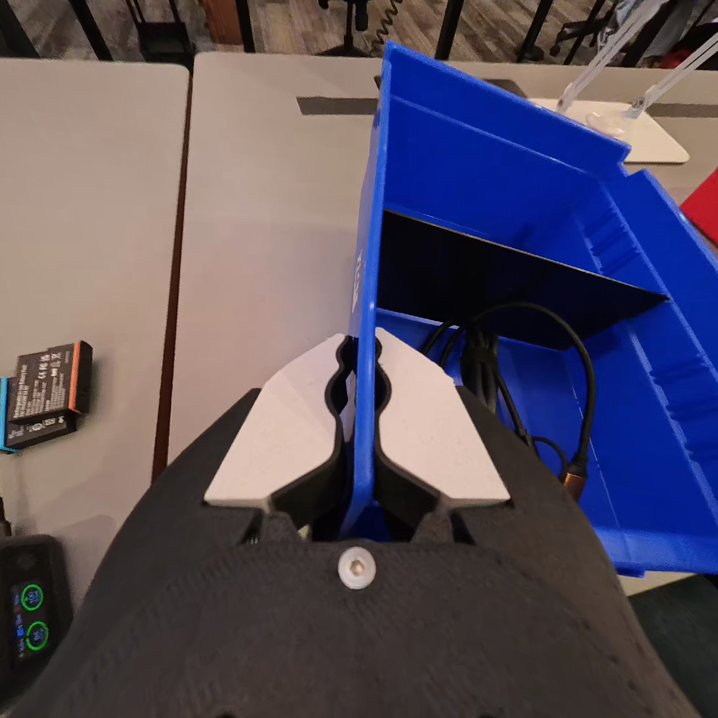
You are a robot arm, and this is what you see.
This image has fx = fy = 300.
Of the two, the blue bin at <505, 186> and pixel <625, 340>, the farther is the blue bin at <505, 186>.
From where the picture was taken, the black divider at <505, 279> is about 0.19 meters away.
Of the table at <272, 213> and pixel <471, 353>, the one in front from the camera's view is pixel <471, 353>.
